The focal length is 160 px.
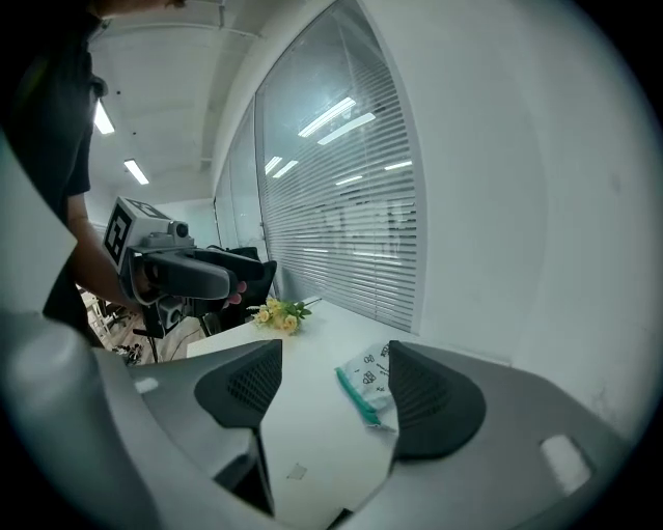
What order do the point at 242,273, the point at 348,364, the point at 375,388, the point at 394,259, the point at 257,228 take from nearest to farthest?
the point at 242,273
the point at 375,388
the point at 348,364
the point at 394,259
the point at 257,228

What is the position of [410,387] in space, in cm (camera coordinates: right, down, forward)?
(4.1, 6.5, 6.5)

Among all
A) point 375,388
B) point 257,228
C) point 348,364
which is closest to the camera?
point 375,388

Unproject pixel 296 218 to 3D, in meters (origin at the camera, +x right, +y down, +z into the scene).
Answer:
(-0.197, -0.260, 0.844)

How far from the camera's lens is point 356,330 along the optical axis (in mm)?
507

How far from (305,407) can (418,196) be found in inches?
22.95

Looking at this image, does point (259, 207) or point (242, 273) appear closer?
point (242, 273)

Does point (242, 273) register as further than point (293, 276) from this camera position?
No

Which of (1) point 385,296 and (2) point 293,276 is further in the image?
(2) point 293,276

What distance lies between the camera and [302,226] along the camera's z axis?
2.679 ft

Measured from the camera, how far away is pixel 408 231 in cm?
43.1

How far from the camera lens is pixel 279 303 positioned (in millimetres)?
546

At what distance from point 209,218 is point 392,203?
18.106 feet

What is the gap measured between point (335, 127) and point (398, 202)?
416 millimetres

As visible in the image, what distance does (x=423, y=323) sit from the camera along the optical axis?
0.426 meters

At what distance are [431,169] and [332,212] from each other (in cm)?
39.5

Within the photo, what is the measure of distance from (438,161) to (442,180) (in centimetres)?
5.5

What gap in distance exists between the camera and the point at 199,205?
3.827 metres

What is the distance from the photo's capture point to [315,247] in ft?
2.524

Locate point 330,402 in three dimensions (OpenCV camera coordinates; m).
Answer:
(-0.002, 0.288, 0.266)

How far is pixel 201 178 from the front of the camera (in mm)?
3661

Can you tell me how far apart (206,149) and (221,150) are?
66.49 inches

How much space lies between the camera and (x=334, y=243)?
0.665 meters
